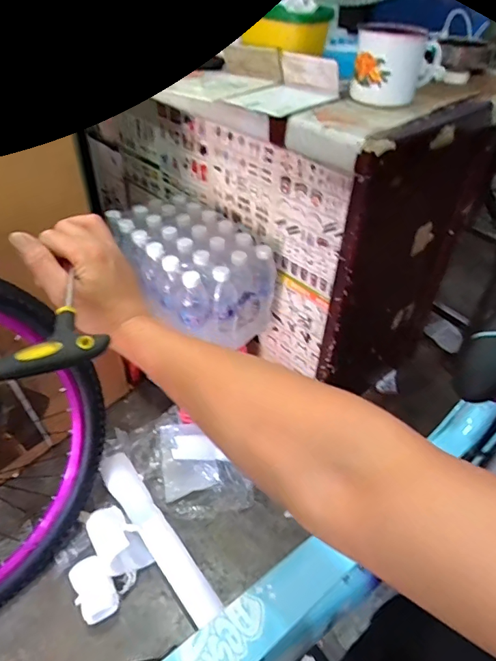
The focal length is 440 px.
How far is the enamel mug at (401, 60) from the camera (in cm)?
65.6
